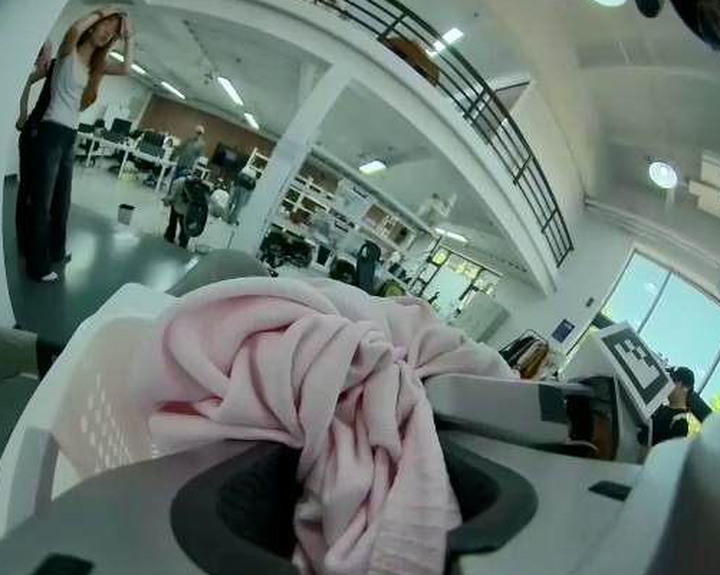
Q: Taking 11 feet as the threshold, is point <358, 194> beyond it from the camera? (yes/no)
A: No
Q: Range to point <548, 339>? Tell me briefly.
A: Somewhere near 11.5 feet.
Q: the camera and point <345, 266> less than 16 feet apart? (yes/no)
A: Yes
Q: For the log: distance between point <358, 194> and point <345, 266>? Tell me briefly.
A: Close to 2.9 feet.
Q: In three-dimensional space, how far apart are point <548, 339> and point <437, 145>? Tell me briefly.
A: About 13.5 feet.
